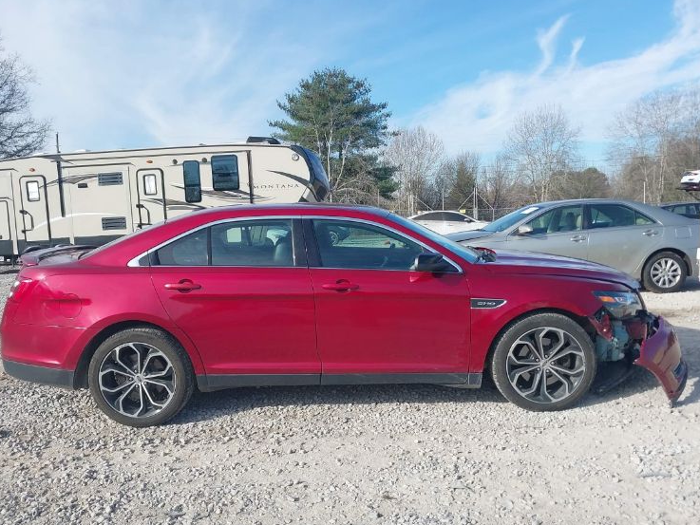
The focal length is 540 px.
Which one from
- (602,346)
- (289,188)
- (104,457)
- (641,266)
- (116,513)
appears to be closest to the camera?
(116,513)

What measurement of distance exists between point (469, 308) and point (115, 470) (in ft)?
8.20

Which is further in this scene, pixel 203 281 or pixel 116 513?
pixel 203 281

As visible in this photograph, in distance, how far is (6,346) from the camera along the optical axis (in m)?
3.91

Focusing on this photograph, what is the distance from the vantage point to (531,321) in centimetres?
380

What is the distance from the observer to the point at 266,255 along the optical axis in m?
3.90

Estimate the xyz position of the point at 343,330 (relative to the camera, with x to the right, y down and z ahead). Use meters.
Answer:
(-0.05, 0.48, 3.76)

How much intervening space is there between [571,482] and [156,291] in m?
2.87

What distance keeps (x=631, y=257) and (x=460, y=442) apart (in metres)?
6.08

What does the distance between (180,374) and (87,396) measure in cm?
118

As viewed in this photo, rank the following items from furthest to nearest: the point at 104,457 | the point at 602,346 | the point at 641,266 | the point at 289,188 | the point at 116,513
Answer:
the point at 289,188
the point at 641,266
the point at 602,346
the point at 104,457
the point at 116,513

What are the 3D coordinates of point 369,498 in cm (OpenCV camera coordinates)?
(11, 126, 285)

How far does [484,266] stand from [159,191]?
10.9 m

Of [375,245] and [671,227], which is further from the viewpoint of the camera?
[671,227]

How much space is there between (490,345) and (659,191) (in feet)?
162

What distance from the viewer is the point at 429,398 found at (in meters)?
4.20

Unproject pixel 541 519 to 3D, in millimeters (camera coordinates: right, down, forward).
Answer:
(939, 1259, 2616)

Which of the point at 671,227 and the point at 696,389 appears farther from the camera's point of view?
the point at 671,227

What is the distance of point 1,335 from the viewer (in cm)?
395

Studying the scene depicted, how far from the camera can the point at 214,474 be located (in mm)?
3137

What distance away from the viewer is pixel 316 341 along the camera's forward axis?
377 cm

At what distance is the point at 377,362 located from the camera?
3.80m

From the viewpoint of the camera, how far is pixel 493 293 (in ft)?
12.4
